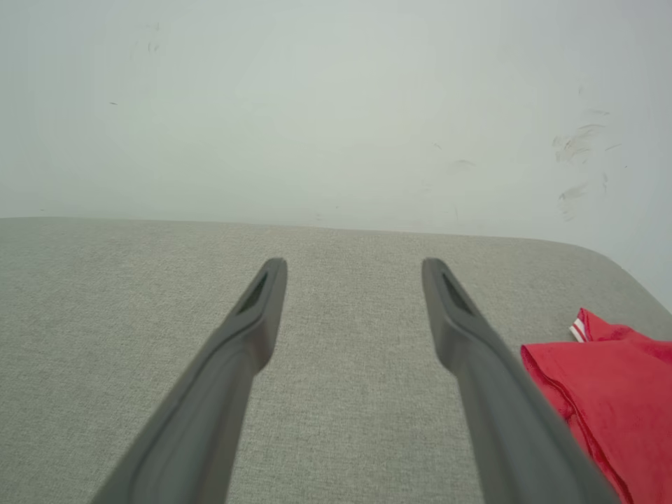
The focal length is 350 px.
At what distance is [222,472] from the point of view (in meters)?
0.064

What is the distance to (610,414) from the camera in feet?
0.727

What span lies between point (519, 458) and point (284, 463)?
21.2 cm

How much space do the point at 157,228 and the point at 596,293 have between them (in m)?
0.606

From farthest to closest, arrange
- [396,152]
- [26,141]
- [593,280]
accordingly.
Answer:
[26,141]
[396,152]
[593,280]

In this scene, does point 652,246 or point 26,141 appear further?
point 26,141

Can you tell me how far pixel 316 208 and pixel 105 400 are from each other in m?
0.487

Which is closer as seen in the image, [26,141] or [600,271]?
[600,271]

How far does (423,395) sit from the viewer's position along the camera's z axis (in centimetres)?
26.5

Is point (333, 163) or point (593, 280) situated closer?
point (593, 280)

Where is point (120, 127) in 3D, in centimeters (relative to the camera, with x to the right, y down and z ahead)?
(-41.1, -24.0, 65.8)

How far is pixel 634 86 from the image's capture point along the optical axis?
50.1 centimetres

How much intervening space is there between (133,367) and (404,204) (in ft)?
1.679

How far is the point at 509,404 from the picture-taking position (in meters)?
0.063

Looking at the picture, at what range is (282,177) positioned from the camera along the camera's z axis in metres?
0.664

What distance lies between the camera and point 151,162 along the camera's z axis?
68.5 centimetres

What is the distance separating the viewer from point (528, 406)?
0.201 ft

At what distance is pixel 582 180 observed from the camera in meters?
0.584

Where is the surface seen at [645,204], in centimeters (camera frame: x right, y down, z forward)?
(57.3, -8.7, 58.6)

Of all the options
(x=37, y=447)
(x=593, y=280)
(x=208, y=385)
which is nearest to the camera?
(x=208, y=385)

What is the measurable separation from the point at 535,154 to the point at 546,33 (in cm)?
18.7

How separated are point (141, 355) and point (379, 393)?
8.16 inches

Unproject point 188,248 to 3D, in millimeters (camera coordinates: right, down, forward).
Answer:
(-196, -5, 462)
